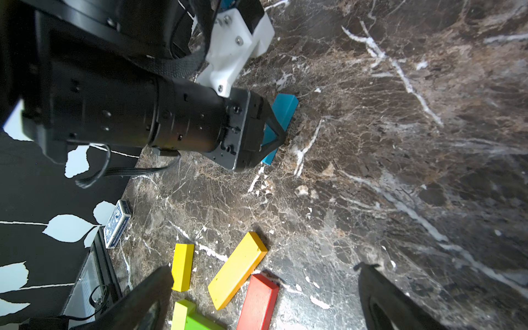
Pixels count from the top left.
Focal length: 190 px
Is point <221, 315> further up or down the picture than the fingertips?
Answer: down
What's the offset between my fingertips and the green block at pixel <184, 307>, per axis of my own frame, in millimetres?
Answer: left 106 / down 181 / forward 83
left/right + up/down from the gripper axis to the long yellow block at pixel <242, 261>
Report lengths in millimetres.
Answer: left 23 / down 99
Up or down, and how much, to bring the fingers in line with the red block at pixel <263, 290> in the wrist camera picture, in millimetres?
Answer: down 104
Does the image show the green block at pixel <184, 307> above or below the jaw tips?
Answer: below
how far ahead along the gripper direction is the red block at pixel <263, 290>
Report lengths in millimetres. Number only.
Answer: 58
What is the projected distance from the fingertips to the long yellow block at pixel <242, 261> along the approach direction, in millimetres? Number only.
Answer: 86
